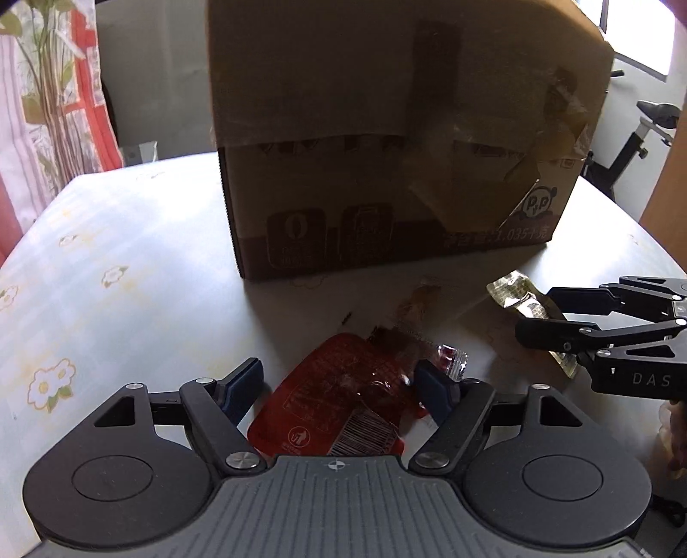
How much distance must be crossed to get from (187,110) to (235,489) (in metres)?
1.46

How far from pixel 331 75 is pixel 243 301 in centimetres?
14.3

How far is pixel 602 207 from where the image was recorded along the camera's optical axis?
15.00 inches

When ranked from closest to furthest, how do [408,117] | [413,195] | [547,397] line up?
[547,397] → [408,117] → [413,195]

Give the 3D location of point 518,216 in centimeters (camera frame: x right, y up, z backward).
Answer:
(15.1, 6.2, -23.3)

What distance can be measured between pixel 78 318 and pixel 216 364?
12.4cm

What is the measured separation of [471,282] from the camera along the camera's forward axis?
8.83 inches

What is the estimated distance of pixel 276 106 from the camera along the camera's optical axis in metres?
0.14

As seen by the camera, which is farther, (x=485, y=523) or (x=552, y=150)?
(x=552, y=150)

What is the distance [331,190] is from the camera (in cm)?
17.7

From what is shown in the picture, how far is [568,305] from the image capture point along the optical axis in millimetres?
193

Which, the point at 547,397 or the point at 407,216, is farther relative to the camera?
the point at 407,216

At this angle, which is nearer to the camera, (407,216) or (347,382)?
(347,382)

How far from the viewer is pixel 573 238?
0.29 meters

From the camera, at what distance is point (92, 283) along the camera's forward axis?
0.20m

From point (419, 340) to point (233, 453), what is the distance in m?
0.14

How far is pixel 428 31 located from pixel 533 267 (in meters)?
0.21

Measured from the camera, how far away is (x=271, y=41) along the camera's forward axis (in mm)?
110

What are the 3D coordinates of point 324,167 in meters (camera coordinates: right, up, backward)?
(-0.007, 0.066, -0.165)

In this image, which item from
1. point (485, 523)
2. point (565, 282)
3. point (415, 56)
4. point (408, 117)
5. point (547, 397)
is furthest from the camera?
point (565, 282)

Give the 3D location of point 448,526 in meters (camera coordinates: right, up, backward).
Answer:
(0.019, -0.040, -0.041)

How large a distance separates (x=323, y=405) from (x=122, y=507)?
0.11 meters

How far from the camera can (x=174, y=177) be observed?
334mm
